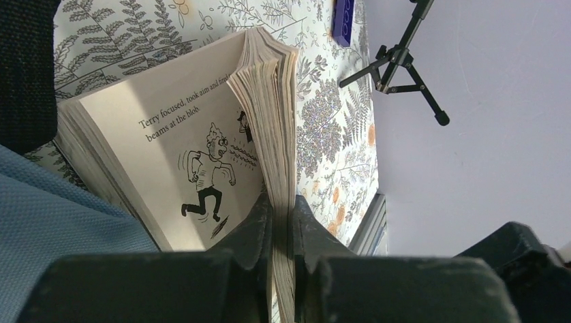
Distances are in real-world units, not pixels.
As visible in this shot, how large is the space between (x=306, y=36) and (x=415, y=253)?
0.575 m

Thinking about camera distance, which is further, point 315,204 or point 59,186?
point 315,204

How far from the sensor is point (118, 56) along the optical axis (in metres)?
0.147

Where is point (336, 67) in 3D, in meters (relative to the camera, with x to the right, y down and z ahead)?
(0.065, -0.119, 0.373)

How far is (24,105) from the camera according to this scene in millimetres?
108

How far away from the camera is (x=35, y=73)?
0.109 m

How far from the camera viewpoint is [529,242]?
0.147m

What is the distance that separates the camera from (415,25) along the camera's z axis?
0.408m

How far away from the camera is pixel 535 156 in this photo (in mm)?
460

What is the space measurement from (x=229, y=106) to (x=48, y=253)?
9.6cm

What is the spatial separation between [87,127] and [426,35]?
0.491 m

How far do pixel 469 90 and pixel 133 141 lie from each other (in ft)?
1.660

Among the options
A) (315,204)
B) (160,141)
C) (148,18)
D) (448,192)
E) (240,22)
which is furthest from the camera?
(448,192)

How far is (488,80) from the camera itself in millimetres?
443

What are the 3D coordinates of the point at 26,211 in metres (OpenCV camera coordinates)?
(-0.086, 0.017, 0.097)

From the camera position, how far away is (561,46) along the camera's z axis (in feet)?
1.266

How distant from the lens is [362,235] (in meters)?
0.537

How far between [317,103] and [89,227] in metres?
0.269

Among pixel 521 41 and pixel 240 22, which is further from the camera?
pixel 521 41

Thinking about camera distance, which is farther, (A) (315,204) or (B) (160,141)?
(A) (315,204)

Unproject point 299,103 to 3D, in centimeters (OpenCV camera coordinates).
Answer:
(1.4, -6.0, 30.2)

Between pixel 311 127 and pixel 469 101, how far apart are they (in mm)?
313

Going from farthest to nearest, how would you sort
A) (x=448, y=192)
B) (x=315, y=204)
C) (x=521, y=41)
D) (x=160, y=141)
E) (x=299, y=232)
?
1. (x=448, y=192)
2. (x=521, y=41)
3. (x=315, y=204)
4. (x=160, y=141)
5. (x=299, y=232)
